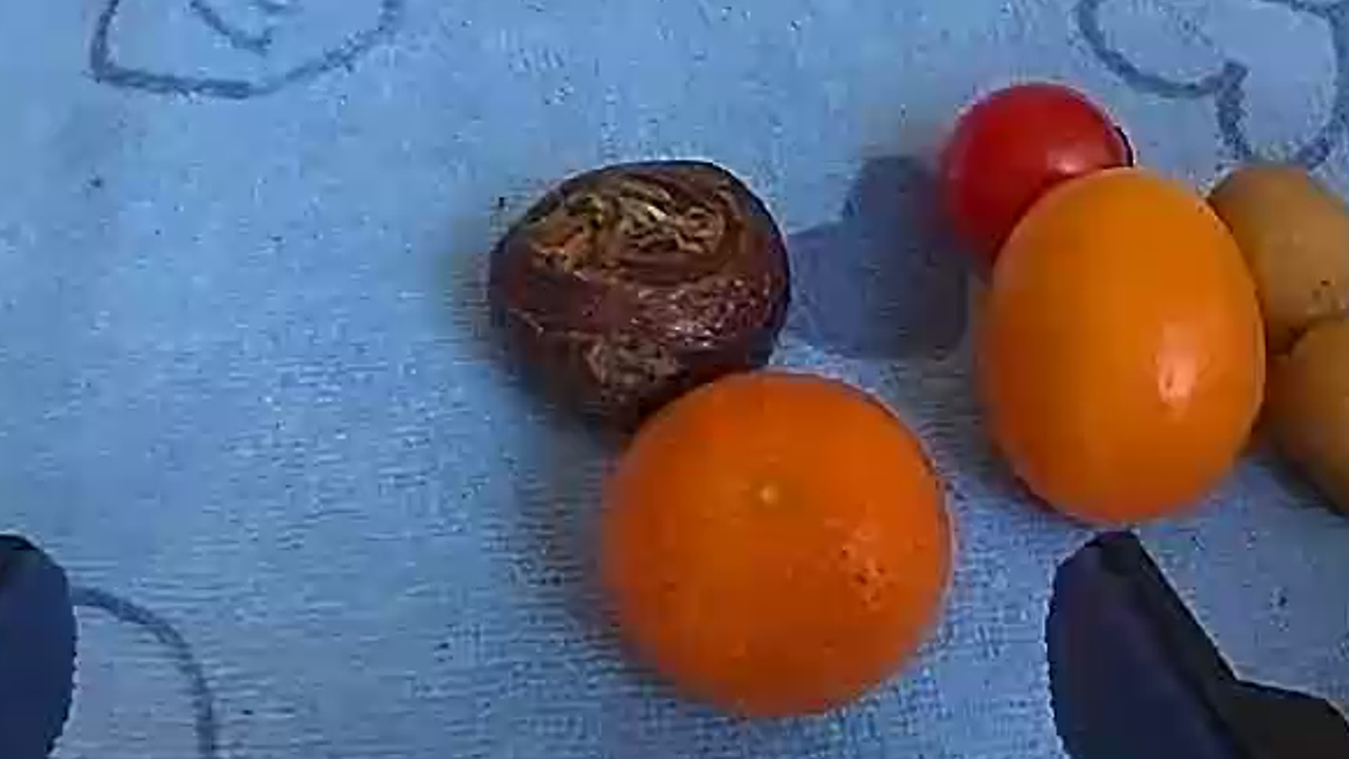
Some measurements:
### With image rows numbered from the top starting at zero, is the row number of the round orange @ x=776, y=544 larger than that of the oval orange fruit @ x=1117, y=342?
yes

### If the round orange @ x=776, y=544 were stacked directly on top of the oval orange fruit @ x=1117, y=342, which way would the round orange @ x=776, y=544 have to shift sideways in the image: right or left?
right

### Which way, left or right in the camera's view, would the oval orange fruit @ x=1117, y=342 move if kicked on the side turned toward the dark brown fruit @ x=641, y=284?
right

